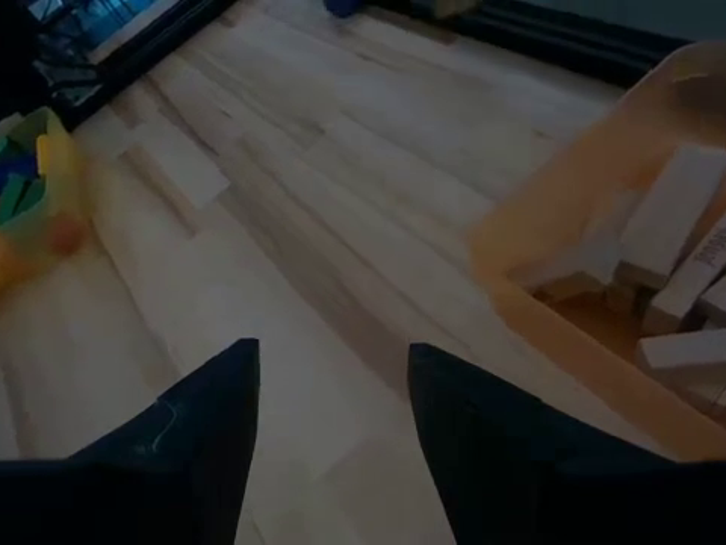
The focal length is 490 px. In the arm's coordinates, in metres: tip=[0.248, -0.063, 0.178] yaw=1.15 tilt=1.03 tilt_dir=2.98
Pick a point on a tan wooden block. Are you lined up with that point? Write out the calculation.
Tan wooden block: at (657, 233)
Going straight down, the gripper lands at: (463, 508)
Error right in the picture ≈ 0.119 m
Error up in the picture ≈ 0.106 m
Picture right, in the arm's axes = (cos(yaw), sin(yaw)) = (cos(1.15), sin(1.15)) = (0.408, 0.913)
Picture up, in the arm's axes = (-sin(yaw), cos(yaw)) = (-0.913, 0.408)
Move = error right × picture right + error up × picture up = 0.119 × (0.408, 0.913) + 0.106 × (-0.913, 0.408) = (-0.048, 0.152) m
Goal = tip + move = (0.248, -0.063) + (-0.048, 0.152) = (0.200, 0.089) m
Length of the move = √((-0.048)² + 0.152²) = 0.159 m
Lined up (within 0.02 m)? 0.159 ≥ 0.02, so no
